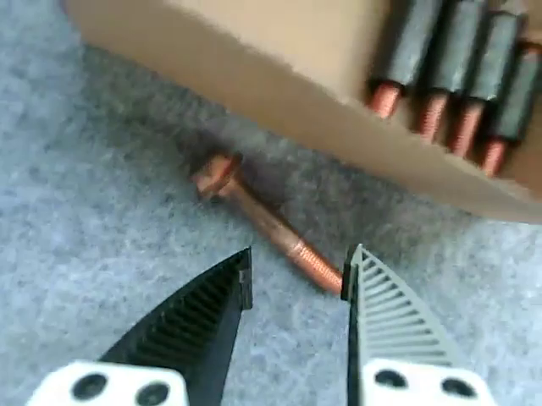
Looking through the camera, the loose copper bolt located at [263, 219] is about 13.5 cm away.
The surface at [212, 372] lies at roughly 8.8 cm from the camera.
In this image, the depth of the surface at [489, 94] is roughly 14.5 cm.
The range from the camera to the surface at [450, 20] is 14.4 cm.
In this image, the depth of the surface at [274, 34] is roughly 13.8 cm.
